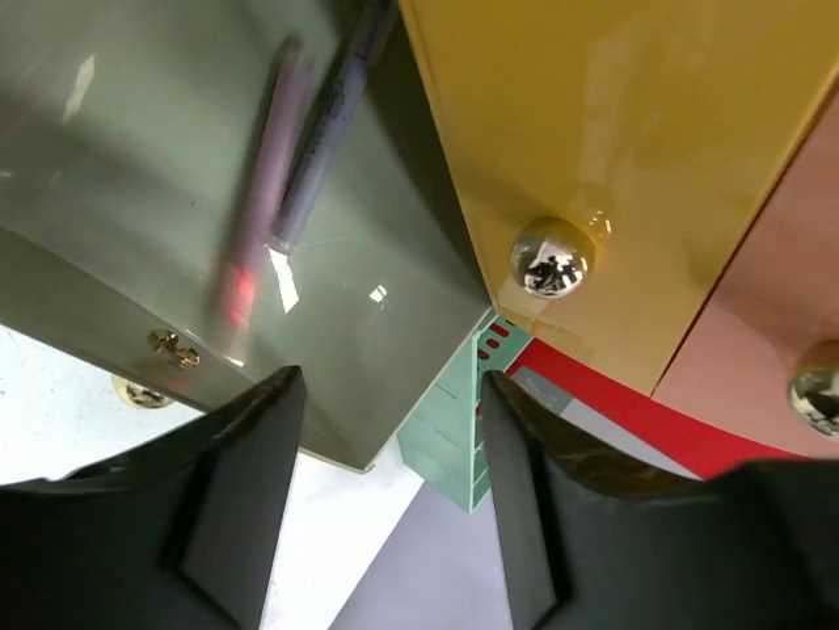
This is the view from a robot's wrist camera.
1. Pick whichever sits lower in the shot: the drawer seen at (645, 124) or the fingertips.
In the shot, the fingertips appear lower than the drawer seen at (645, 124).
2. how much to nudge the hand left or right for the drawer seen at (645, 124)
It's 4.9 cm to the right.
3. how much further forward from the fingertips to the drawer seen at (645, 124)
Approx. 0.6 cm.
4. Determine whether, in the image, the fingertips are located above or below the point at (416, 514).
In the image, the fingertips are above the point at (416, 514).
